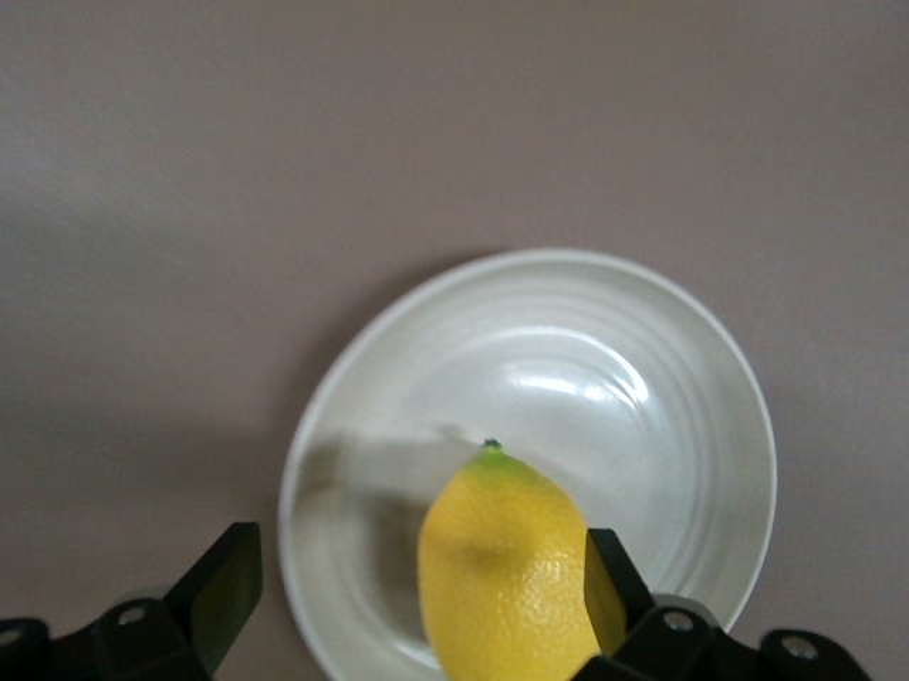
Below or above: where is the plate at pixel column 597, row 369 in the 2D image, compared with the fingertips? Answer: Above
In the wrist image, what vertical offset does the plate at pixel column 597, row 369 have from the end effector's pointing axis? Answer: 47 mm up
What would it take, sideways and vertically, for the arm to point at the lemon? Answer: 26 mm right, 8 mm down
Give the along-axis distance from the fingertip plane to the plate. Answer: Roughly 65 mm
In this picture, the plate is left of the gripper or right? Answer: Right
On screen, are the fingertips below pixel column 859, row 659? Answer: No
